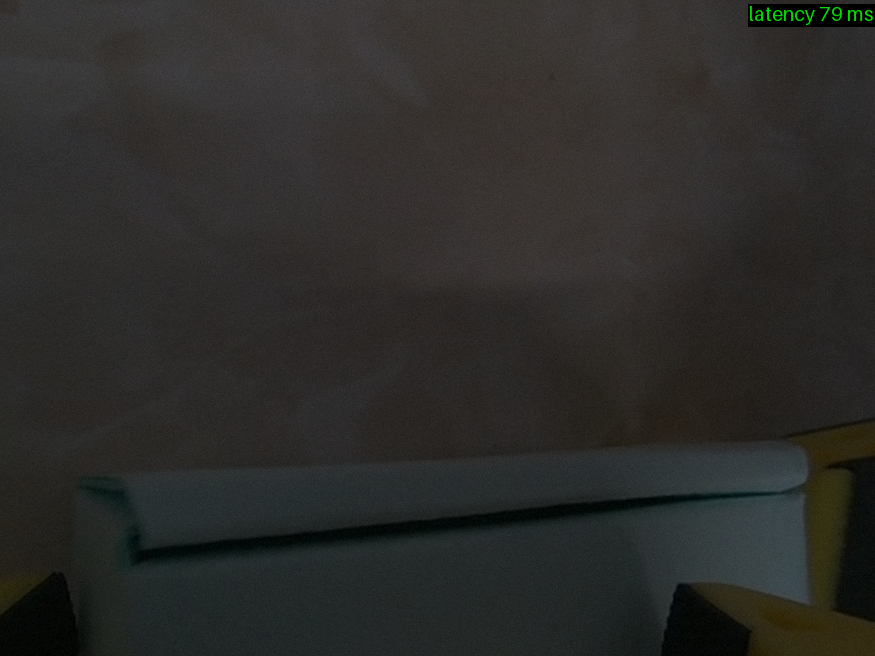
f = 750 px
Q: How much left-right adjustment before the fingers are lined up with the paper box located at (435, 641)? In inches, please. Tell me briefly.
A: It comes to 0.3 in to the right.
